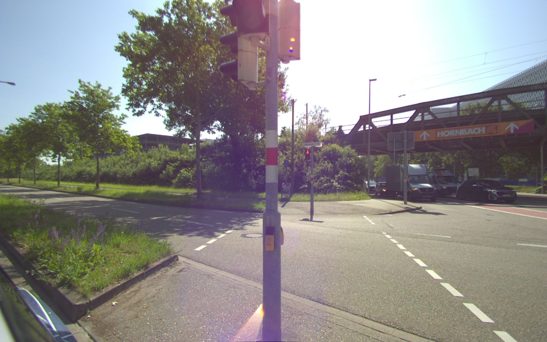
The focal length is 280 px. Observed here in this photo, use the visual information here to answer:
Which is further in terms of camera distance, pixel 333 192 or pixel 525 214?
pixel 333 192

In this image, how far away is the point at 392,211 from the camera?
51.4 ft

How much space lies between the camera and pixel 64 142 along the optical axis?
3811cm

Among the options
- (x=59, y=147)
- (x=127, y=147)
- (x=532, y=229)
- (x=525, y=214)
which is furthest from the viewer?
(x=59, y=147)

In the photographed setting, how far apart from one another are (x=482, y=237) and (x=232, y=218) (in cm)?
915

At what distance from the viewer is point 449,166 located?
6358 centimetres

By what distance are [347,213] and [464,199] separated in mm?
14020

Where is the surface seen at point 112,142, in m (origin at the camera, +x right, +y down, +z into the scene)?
(-16.22, -2.72, 29.48)

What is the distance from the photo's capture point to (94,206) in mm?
18009

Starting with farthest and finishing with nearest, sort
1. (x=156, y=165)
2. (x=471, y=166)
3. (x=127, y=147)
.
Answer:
1. (x=471, y=166)
2. (x=156, y=165)
3. (x=127, y=147)

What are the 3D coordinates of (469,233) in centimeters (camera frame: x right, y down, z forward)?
(641, 197, 909)

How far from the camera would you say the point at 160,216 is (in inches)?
512

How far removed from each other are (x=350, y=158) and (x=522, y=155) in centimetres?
3453

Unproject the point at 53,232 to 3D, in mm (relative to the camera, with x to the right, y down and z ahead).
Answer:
(-4788, 1354, 6322)

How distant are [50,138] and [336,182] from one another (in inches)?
1615

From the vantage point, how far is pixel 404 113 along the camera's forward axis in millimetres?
28492

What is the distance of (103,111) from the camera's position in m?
30.1

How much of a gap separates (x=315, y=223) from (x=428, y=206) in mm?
13338

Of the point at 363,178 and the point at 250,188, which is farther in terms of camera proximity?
the point at 250,188

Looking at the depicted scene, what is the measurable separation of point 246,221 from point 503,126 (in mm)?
23498

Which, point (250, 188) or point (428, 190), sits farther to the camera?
point (250, 188)

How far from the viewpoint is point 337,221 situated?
40.9 ft

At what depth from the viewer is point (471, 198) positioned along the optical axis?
71.6 feet
